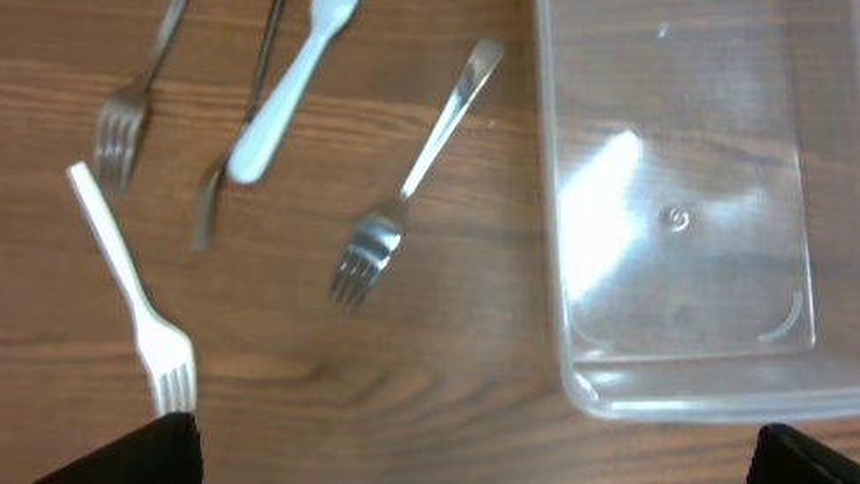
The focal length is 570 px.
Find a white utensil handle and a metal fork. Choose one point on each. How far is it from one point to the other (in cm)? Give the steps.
White utensil handle: at (255, 150), depth ≈ 33.7 cm
Metal fork: at (378, 234), depth ≈ 33.7 cm
Difference in the image plane ≈ 8.9 cm
Depth difference = 33.7 − 33.7 = 0.0 cm
Total distance = √(difference in the image plane² + depth difference²) = √(8.9² + 0.0²) = 8.9 cm
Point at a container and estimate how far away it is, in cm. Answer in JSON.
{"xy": [742, 310], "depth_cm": 34.1}
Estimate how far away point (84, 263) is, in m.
0.33
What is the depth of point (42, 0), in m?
0.35
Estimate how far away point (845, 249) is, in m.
0.35
